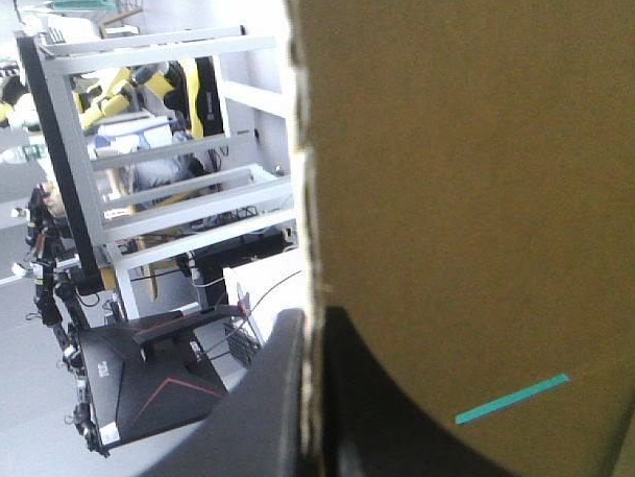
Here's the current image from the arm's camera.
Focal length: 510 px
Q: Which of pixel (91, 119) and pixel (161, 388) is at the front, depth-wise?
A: Pixel (161, 388)
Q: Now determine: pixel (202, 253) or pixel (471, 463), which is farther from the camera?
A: Pixel (202, 253)
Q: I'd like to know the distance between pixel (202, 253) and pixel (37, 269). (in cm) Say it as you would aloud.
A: Sixty-six centimetres
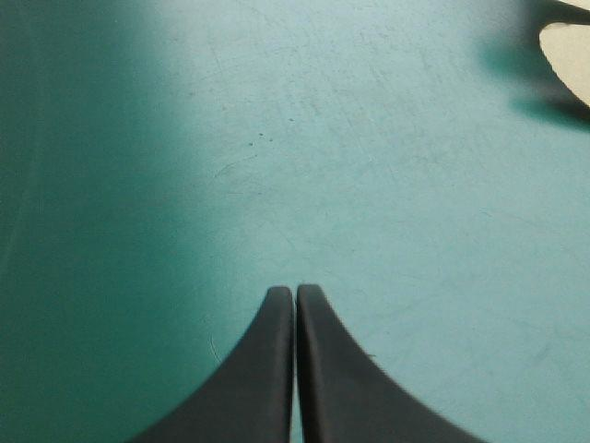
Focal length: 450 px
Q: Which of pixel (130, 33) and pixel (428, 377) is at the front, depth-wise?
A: Pixel (428, 377)
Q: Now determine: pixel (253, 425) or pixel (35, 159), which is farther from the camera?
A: Pixel (35, 159)
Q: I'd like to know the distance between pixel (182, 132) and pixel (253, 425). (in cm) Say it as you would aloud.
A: Thirty-three centimetres
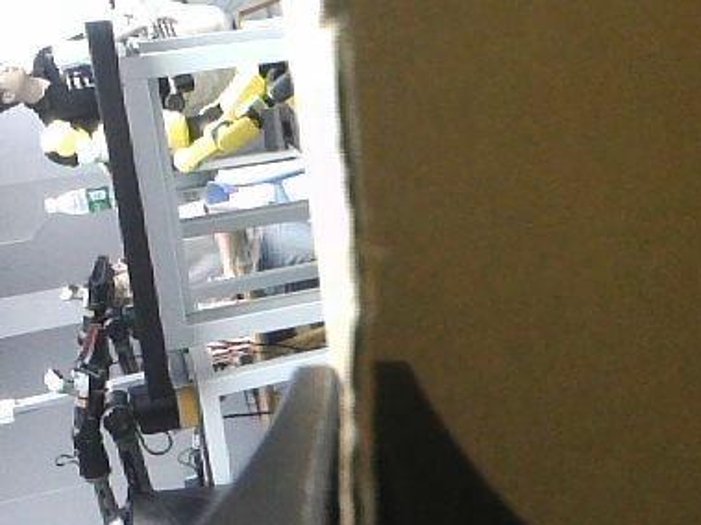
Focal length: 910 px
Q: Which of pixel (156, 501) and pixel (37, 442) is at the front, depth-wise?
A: Pixel (156, 501)
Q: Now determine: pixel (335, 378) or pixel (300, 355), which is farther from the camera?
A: Pixel (300, 355)
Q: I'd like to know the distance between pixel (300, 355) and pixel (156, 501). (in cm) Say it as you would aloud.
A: Forty-three centimetres
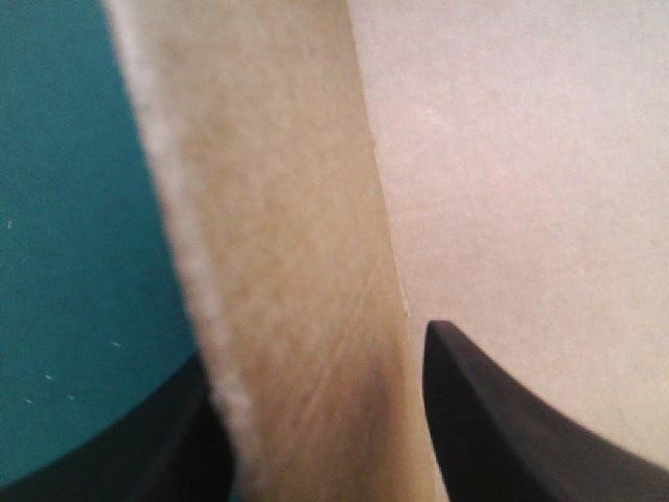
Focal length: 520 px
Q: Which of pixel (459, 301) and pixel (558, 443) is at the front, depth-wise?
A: Pixel (558, 443)
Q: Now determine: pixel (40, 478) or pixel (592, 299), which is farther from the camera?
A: Pixel (592, 299)
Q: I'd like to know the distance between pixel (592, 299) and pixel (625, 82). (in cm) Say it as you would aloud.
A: Six centimetres
